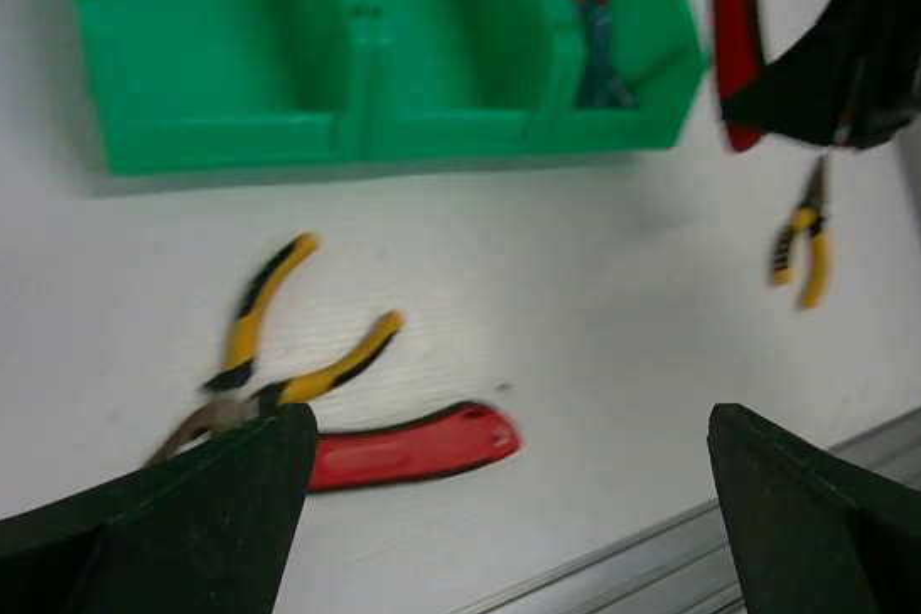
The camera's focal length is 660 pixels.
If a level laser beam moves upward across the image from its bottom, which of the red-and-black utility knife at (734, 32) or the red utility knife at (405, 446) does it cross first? The red utility knife.
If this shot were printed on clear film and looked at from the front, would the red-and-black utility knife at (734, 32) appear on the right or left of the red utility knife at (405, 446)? Right.
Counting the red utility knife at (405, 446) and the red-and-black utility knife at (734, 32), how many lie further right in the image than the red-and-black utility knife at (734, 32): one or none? None.
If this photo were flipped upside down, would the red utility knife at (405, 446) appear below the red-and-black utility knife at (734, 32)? No.
